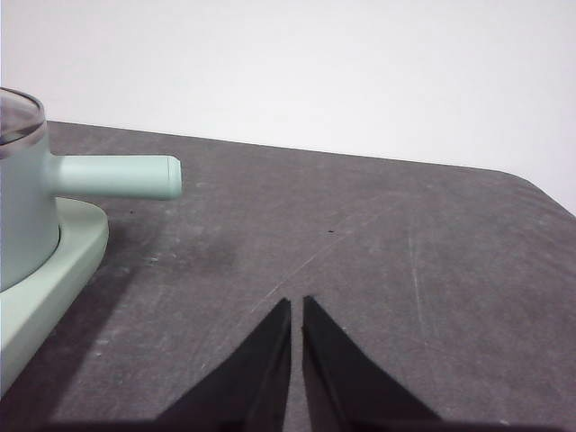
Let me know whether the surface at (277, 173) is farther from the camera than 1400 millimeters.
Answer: No.
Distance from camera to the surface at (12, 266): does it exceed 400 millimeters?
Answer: No.
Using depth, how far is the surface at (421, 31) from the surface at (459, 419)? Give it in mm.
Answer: 573
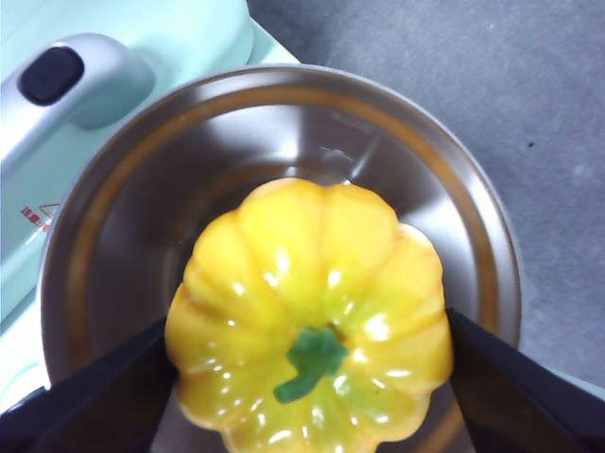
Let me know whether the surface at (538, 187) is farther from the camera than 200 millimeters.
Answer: Yes.
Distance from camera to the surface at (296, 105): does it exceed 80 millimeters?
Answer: Yes.
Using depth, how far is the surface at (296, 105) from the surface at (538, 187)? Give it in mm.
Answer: 221
